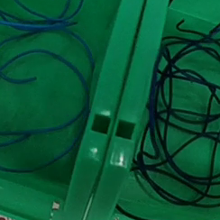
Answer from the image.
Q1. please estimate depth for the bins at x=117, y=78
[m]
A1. 0.126

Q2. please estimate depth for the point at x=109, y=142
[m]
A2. 0.120

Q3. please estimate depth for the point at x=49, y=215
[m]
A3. 0.148

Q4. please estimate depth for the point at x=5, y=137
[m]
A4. 0.193

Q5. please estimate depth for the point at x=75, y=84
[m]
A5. 0.205

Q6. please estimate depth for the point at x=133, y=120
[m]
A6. 0.122

